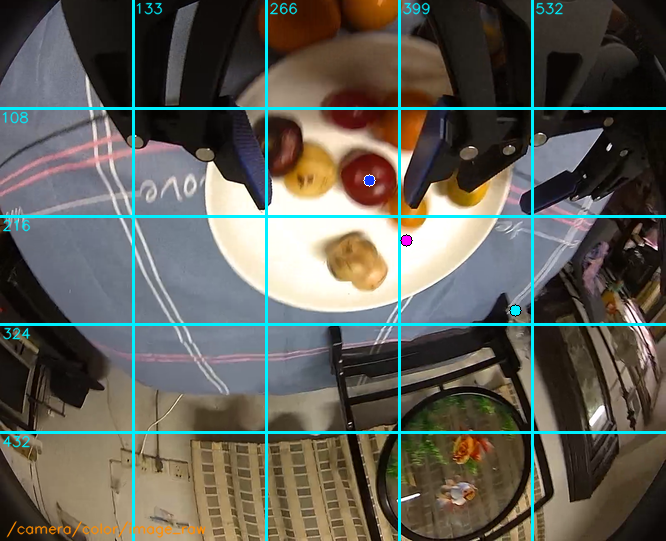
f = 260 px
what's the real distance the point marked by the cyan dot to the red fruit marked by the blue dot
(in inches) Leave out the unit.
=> 20.4
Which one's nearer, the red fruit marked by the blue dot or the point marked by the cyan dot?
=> red fruit marked by the blue dot
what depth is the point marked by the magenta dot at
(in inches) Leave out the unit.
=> 10.1
